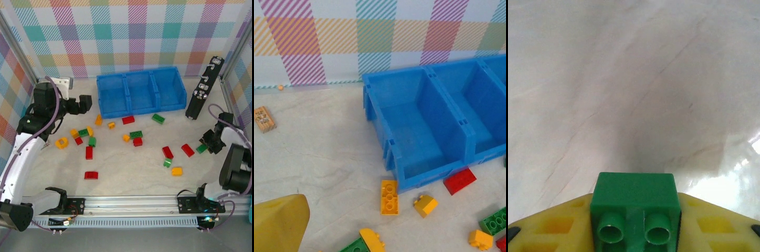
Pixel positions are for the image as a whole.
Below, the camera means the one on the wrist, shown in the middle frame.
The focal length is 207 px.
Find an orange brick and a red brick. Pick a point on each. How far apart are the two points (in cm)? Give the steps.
Orange brick: at (389, 197), depth ~ 39.2 cm
Red brick: at (459, 181), depth ~ 43.0 cm
Gap across the image ~ 14.5 cm
Depth gap = 43.0 - 39.2 = 3.8 cm
Distance = sqrt(gap across the image**2 + depth gap**2) = sqrt(14.5**2 + 3.8**2) = 15.0 cm
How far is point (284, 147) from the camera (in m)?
0.43
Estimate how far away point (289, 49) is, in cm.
46.2
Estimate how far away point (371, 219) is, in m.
0.38
